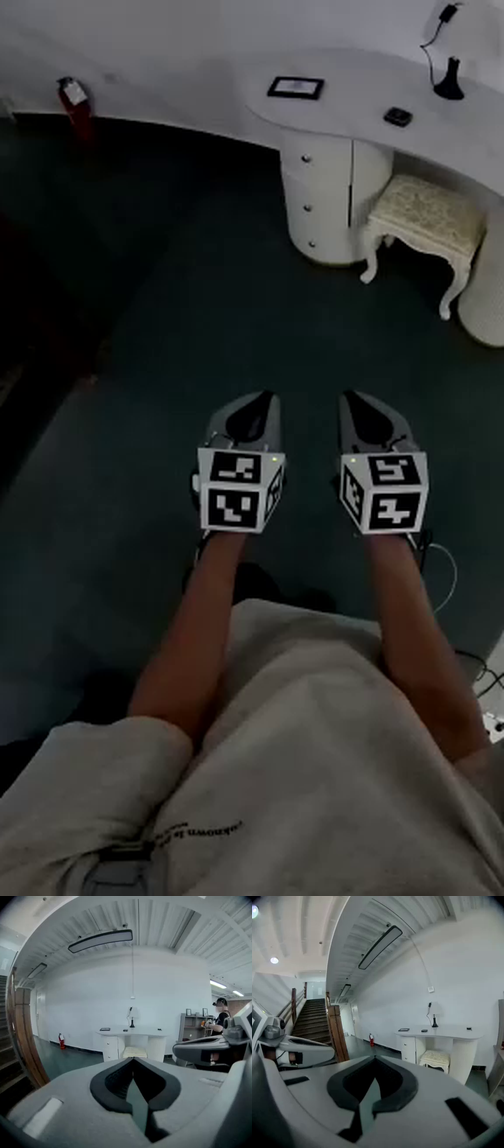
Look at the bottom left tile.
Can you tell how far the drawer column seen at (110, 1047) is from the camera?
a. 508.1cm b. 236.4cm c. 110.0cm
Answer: c. 110.0cm
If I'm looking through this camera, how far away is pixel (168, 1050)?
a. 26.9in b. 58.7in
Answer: b. 58.7in
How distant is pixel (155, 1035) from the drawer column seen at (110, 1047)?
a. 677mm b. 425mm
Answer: a. 677mm
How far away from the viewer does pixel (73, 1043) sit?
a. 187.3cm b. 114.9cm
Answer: a. 187.3cm
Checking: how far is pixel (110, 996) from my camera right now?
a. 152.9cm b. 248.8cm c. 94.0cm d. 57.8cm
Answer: a. 152.9cm
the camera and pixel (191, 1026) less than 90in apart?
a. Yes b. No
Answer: a. Yes
